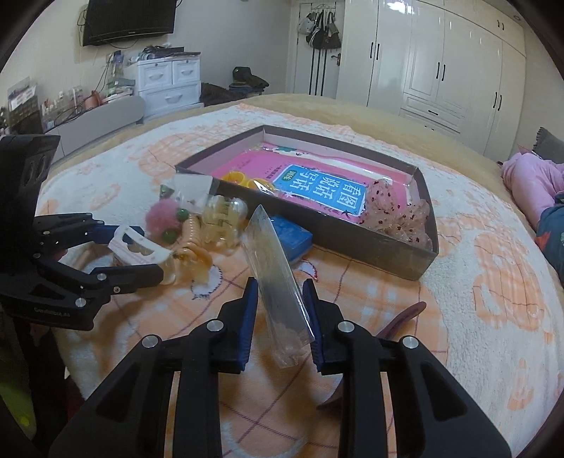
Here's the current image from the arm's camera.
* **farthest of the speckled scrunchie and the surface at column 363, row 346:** the speckled scrunchie
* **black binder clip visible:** no
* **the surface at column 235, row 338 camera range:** 2.7 in
